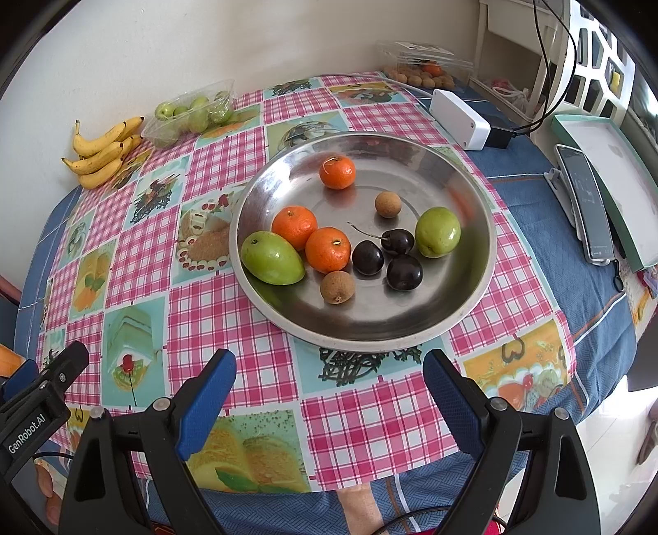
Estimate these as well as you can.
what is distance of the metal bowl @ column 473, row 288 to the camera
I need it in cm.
16.6 cm
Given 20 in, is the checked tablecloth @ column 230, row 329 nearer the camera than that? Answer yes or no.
yes
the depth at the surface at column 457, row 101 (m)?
0.259 m
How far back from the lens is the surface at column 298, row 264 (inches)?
7.8 in
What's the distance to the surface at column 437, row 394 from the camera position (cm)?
9.1 cm
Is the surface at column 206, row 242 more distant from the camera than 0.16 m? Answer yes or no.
yes
